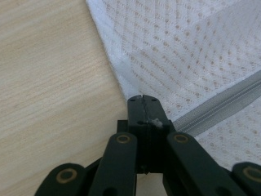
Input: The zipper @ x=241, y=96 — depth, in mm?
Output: 124 mm
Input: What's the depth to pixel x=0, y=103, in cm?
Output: 10.9 cm
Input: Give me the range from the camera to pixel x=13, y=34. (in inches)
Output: 4.4 in
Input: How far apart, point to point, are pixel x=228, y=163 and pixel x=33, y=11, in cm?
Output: 16.1 cm
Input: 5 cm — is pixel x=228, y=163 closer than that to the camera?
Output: no
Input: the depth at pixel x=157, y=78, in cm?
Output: 11.9 cm
